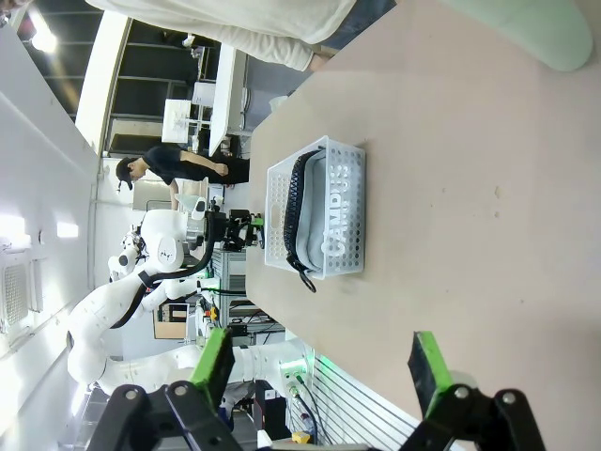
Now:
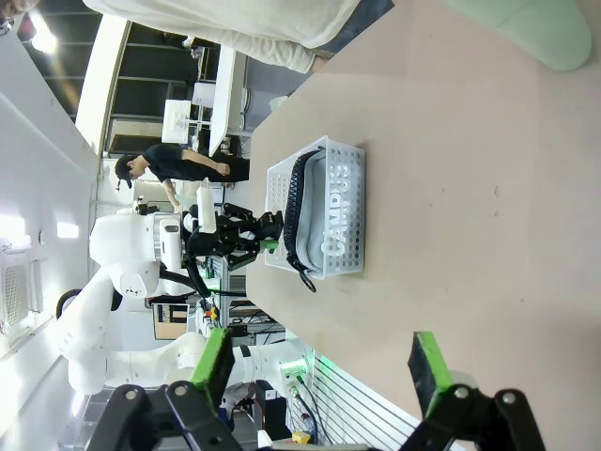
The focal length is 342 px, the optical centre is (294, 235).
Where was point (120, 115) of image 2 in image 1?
[120, 114]
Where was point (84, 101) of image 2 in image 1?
[84, 100]
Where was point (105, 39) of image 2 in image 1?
[105, 39]
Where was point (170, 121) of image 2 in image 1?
[170, 121]
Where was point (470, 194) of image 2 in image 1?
[471, 194]
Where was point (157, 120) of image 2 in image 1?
[157, 120]
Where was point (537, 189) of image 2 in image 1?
[538, 190]
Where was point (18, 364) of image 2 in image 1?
[18, 363]
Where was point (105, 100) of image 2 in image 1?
[105, 99]
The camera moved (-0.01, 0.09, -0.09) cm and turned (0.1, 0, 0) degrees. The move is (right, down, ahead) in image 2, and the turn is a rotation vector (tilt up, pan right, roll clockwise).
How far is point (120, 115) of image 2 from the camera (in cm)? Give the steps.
In image 1: (120, 114)
Lens distortion: too large to triangulate
Depth ≈ 463.2 cm
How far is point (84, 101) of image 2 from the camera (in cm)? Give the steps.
In image 1: (84, 100)
Lens distortion: too large to triangulate
Depth ≈ 429.0 cm
